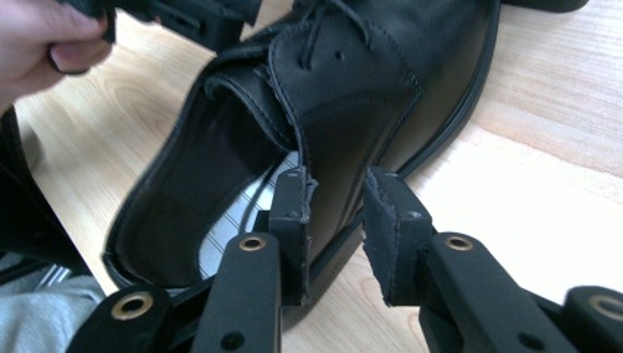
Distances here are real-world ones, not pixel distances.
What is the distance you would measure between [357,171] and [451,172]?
7.1 centimetres

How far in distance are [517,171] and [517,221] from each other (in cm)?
2.7

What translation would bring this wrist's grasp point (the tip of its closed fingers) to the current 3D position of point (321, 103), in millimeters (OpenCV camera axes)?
(-5, -35, 12)

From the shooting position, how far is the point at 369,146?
144mm

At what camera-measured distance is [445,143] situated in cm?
18.4

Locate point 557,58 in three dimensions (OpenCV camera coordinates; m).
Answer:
(0.143, -0.068, 0.183)

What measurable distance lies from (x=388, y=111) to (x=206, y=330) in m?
0.122

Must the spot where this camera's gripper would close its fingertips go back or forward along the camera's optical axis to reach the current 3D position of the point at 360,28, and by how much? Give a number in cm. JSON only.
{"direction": "forward", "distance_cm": 2.1}

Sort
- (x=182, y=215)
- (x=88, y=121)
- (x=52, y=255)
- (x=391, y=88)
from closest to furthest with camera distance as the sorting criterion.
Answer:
(x=391, y=88) < (x=182, y=215) < (x=88, y=121) < (x=52, y=255)

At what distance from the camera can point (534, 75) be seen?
0.184 m

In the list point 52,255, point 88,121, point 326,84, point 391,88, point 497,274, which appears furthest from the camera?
point 52,255

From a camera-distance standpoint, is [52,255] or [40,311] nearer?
[40,311]

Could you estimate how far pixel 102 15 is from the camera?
0.490 feet

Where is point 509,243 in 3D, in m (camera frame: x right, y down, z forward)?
(0.099, 0.034, 0.158)

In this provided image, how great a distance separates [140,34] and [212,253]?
0.971ft

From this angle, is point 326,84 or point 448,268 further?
point 326,84

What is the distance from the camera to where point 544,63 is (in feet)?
0.606

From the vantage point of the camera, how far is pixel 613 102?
6.48 inches

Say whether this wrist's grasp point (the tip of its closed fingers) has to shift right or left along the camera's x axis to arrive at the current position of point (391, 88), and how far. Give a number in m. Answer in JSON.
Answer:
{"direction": "right", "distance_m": 0.028}

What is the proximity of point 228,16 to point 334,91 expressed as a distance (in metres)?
0.075

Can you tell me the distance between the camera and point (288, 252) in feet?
0.249

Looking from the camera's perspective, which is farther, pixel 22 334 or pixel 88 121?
pixel 88 121

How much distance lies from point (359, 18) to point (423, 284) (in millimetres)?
107

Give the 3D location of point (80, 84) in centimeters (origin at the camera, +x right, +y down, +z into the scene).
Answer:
(-27.0, -10.7, 37.1)

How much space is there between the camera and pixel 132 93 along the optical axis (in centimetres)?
32.5

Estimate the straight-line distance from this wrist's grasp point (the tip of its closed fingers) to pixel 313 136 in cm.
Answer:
2.2

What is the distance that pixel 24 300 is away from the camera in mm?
277
